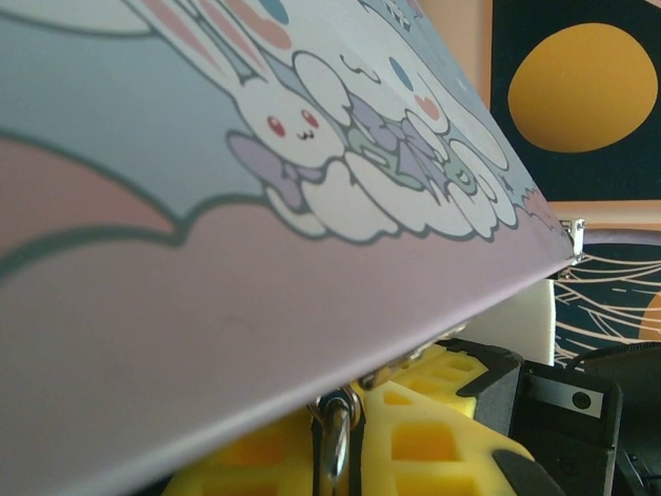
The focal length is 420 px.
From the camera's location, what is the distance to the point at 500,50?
61.6cm

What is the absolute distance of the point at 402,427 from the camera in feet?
0.233

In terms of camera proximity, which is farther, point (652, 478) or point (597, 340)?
point (597, 340)

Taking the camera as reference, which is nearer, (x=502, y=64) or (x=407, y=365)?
(x=407, y=365)

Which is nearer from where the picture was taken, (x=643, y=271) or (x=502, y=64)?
(x=643, y=271)

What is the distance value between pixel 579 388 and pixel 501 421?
0.129 feet

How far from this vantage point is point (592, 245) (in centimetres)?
57.0

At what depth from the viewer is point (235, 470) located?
0.060 m

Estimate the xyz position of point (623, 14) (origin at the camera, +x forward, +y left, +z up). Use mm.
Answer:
(552, -390, 311)

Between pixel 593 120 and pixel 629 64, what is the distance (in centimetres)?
8.0

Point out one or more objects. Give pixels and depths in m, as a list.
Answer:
- padlock (333, 438): 0.068 m

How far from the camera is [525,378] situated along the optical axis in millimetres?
164

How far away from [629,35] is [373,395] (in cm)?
68.2

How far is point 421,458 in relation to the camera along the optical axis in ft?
0.222

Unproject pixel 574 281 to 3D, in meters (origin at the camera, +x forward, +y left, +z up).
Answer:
(0.578, -0.341, -0.047)

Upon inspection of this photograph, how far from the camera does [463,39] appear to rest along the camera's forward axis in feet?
2.079

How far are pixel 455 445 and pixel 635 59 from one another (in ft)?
2.222

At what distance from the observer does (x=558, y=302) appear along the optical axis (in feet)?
1.928
